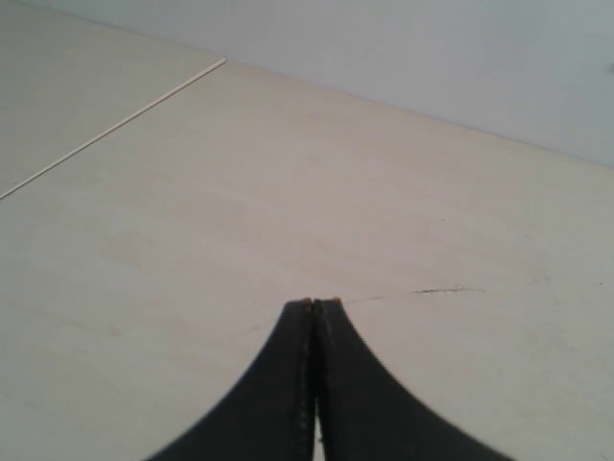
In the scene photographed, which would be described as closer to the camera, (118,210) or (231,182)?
(118,210)

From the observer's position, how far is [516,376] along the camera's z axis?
334 millimetres

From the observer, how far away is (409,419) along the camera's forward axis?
67 millimetres

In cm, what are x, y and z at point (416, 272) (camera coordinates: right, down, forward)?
(9.7, 5.5, 40.9)

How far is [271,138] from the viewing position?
561 millimetres

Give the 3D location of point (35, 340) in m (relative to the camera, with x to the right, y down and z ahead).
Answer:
(-0.170, 0.083, 0.302)

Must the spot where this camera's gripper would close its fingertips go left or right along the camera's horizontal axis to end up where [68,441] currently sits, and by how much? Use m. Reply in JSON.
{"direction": "left", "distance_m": 0.129}

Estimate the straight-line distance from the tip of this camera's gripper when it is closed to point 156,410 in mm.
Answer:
199

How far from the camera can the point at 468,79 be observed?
63.2 centimetres

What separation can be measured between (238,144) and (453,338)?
1.026 ft

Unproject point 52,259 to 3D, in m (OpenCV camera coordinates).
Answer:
(-0.190, 0.038, 0.359)

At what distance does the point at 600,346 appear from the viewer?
37.1 cm

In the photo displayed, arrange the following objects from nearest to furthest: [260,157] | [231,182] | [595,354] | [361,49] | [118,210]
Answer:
[595,354] → [118,210] → [231,182] → [260,157] → [361,49]

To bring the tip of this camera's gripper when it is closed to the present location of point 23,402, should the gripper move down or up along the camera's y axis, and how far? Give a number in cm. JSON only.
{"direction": "down", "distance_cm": 7.7}

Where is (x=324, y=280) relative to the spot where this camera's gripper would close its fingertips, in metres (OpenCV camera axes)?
(0.014, 0.026, 0.264)

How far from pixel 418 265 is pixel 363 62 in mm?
357

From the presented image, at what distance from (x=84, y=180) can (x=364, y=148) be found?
311 mm

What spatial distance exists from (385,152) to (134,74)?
1.171 feet

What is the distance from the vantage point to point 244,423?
6.8 centimetres

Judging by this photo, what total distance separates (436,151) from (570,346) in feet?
0.97

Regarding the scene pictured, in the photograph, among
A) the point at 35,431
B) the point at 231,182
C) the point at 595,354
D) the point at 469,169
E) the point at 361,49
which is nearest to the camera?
the point at 35,431

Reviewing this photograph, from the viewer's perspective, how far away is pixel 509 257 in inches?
17.50

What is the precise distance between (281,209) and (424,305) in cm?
15.9

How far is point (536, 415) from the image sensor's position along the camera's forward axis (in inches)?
12.27

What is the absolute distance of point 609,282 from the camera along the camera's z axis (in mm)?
438

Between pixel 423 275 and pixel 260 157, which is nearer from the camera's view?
pixel 423 275

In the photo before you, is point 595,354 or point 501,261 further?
point 501,261
